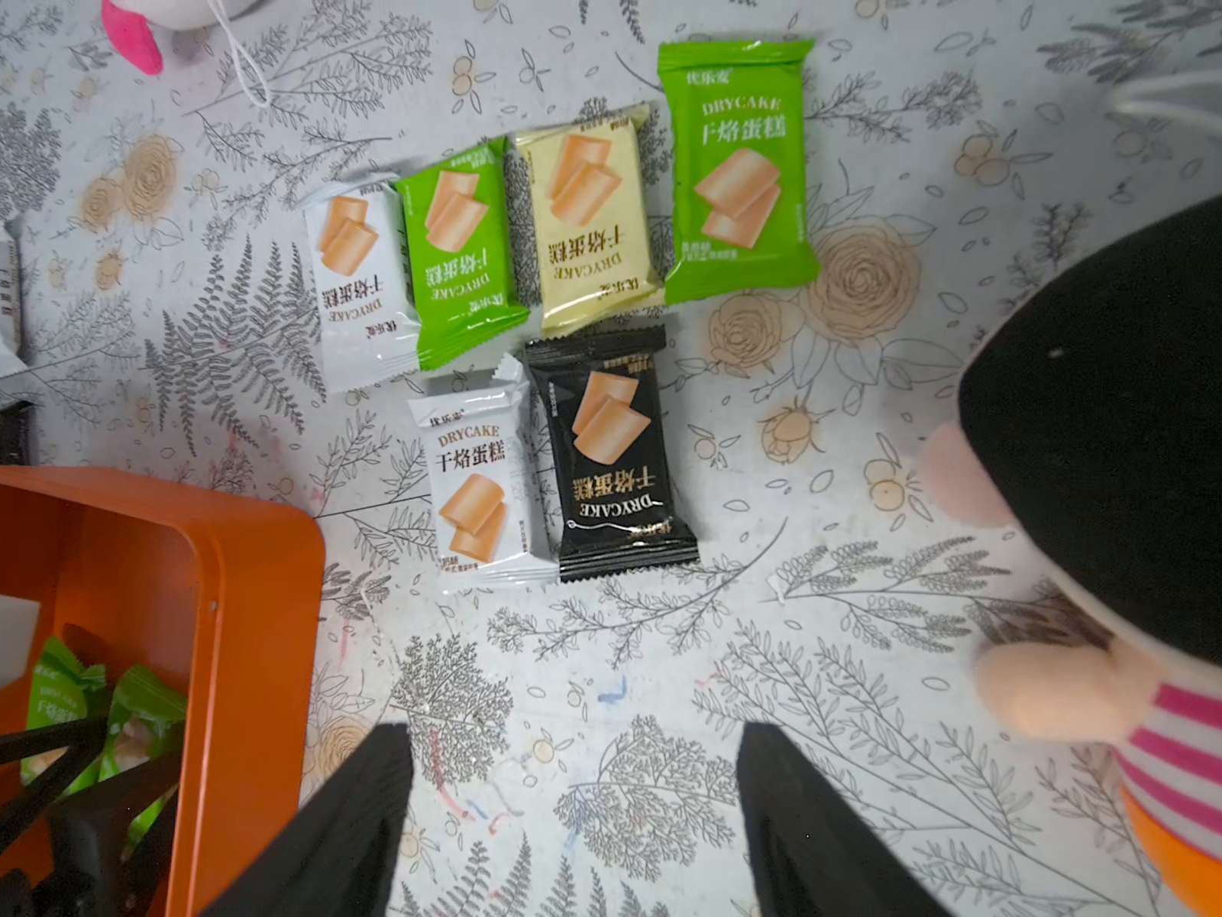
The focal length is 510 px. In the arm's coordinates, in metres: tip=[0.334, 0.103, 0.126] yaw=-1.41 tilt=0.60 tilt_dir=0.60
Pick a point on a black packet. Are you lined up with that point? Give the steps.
Black packet: at (624, 529)
Spot straight below the gripper: (657, 618)
Offset right in the picture ≈ -0.010 m
Offset up in the picture ≈ 0.033 m
Picture right, in the arm's axes = (cos(yaw), sin(yaw)) = (cos(-1.41), sin(-1.41)) = (0.160, -0.987)
Picture up, in the arm's axes = (-sin(yaw), cos(yaw)) = (0.987, 0.160)
Move = offset right × picture right + offset up × picture up = -0.010 × (0.160, -0.987) + 0.033 × (0.987, 0.160) = (0.031, 0.015) m
Goal = tip + move = (0.334, 0.103) + (0.031, 0.015) = (0.365, 0.118) m
Distance to move = √(0.031² + 0.015²) = 0.034 m
Lined up (within 0.02 m)? 0.034 ≥ 0.02, so no
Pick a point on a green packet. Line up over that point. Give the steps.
Green packet: at (731, 84)
Spot straight below the gripper: (657, 618)
Offset right in the picture ≈ 0.031 m
Offset up in the picture ≈ 0.179 m
Picture right, in the arm's axes = (cos(yaw), sin(yaw)) = (cos(-1.41), sin(-1.41)) = (0.160, -0.987)
Picture up, in the arm's axes = (-sin(yaw), cos(yaw)) = (0.987, 0.160)
Move = offset right × picture right + offset up × picture up = 0.031 × (0.160, -0.987) + 0.179 × (0.987, 0.160) = (0.182, -0.002) m
Goal = tip + move = (0.334, 0.103) + (0.182, -0.002) = (0.516, 0.101) m
Distance to move = √(0.182² + (-0.002)²) = 0.182 m
Lined up before moving (within 0.02 m)? 0.182 ≥ 0.02, so no
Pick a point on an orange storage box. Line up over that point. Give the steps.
Orange storage box: at (171, 578)
Spot straight below the gripper: (657, 618)
Offset right in the picture ≈ -0.257 m
Offset up in the picture ≈ 0.004 m
Picture right, in the arm's axes = (cos(yaw), sin(yaw)) = (cos(-1.41), sin(-1.41)) = (0.160, -0.987)
Picture up, in the arm's axes = (-sin(yaw), cos(yaw)) = (0.987, 0.160)
Move = offset right × picture right + offset up × picture up = -0.257 × (0.160, -0.987) + 0.004 × (0.987, 0.160) = (-0.037, 0.254) m
Goal = tip + move = (0.334, 0.103) + (-0.037, 0.254) = (0.297, 0.357) m
Distance to move = √((-0.037)² + 0.254²) = 0.257 m
Lined up before moving (within 0.02 m)? 0.257 ≥ 0.02, so no
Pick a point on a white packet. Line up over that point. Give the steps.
White packet: at (471, 425)
Spot straight below the gripper: (657, 618)
Offset right in the picture ≈ -0.072 m
Offset up in the picture ≈ 0.072 m
Picture right, in the arm's axes = (cos(yaw), sin(yaw)) = (cos(-1.41), sin(-1.41)) = (0.160, -0.987)
Picture up, in the arm's axes = (-sin(yaw), cos(yaw)) = (0.987, 0.160)
Move = offset right × picture right + offset up × picture up = -0.072 × (0.160, -0.987) + 0.072 × (0.987, 0.160) = (0.060, 0.083) m
Goal = tip + move = (0.334, 0.103) + (0.060, 0.083) = (0.394, 0.186) m
Distance to move = √(0.060² + 0.083²) = 0.102 m
Lined up before moving (within 0.02 m)? 0.102 ≥ 0.02, so no
